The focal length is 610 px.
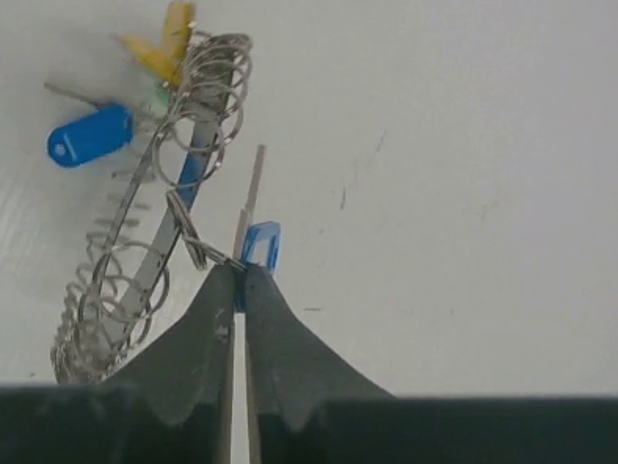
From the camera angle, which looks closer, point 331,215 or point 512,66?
point 331,215

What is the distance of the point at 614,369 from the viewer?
0.466 meters

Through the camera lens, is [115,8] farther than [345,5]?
No

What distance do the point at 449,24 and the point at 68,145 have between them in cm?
25.0

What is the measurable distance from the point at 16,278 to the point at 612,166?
40.2 cm

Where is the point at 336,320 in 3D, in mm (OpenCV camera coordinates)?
(16, 53, 378)

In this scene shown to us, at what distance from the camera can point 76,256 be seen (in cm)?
31.5

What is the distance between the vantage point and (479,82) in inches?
16.01

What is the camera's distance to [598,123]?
448mm

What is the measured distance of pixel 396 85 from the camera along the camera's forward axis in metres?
0.383

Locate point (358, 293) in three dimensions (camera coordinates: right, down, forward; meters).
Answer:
(0.029, 0.038, 0.382)

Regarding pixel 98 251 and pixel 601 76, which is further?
pixel 601 76

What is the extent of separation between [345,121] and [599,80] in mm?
201

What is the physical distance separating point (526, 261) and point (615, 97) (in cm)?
13.7

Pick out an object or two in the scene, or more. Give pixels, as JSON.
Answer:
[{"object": "keyring", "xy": [146, 253]}]

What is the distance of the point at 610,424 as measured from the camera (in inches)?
1.35

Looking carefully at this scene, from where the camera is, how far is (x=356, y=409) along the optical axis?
0.034m

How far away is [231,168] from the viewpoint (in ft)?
1.133
